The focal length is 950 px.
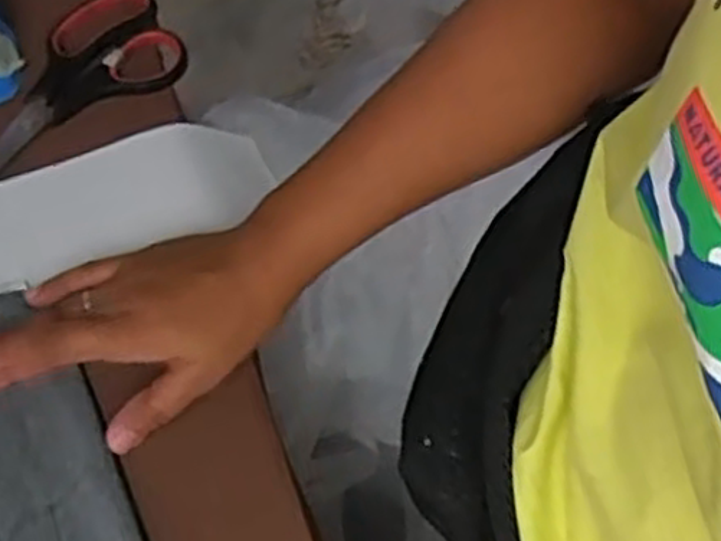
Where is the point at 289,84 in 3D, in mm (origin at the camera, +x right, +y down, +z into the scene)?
(-115, -303, 1595)

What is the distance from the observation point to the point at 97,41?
561 mm

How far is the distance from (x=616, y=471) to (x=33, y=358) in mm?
271

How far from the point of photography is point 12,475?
17.61 inches

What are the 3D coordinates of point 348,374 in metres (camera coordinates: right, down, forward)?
(-0.008, 0.076, 0.688)

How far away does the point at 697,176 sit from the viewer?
0.222 m

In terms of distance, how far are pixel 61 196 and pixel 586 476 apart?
0.336 metres

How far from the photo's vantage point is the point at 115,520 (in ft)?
1.441

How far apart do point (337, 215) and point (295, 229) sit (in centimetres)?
2.1

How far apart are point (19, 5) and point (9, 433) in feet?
1.036

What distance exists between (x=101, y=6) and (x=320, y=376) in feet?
0.940

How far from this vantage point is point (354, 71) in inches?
41.80

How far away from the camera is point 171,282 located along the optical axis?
18.02 inches

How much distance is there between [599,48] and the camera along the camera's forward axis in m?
0.400

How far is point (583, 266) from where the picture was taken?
355 mm

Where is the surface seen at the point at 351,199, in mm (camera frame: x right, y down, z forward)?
(-4, -32, 448)

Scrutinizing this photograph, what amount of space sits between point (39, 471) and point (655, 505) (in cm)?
29.1

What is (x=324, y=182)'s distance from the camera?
451mm
